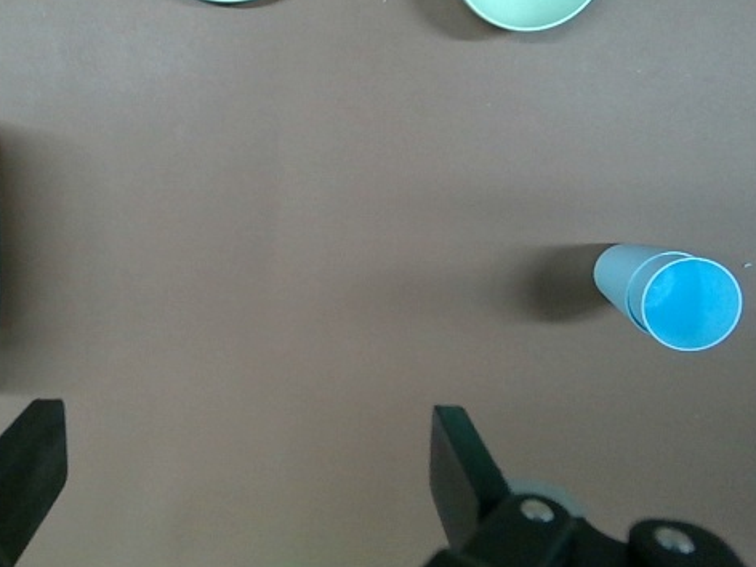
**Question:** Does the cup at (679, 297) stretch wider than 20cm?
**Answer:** Nope.

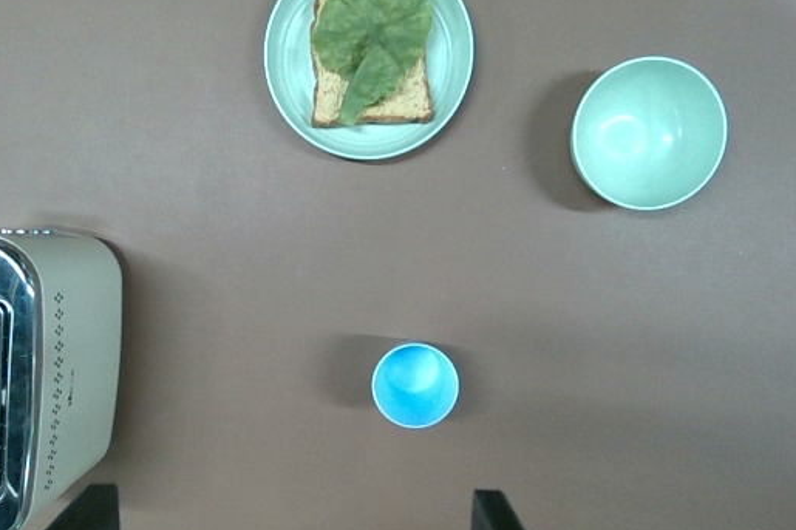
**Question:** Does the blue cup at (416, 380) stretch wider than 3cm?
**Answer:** Yep.

